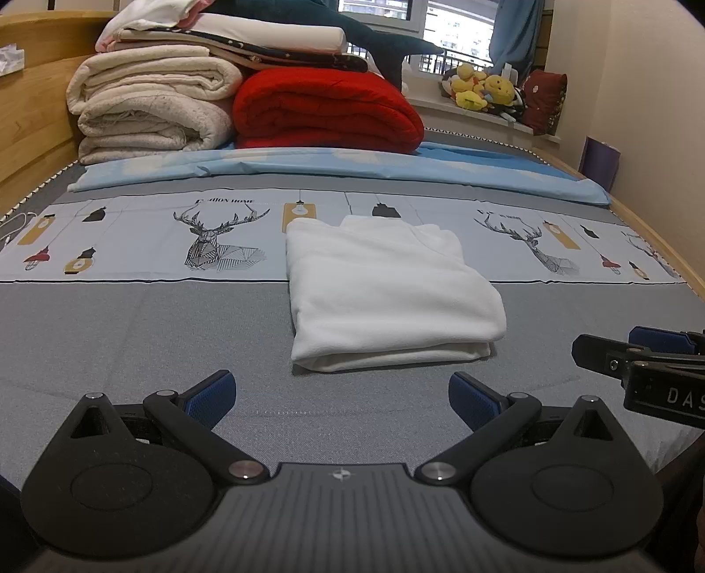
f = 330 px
Give your best guess for how wide the small white garment near (380, 291) is.
(A) 31.2 in (B) 9.1 in (C) 20.7 in (D) 13.7 in
(B)
Check which of the deer drawing near (204, 255) and the small white garment near (380, 291) is farther from the camera.
(A) the deer drawing (B) the small white garment
(A)
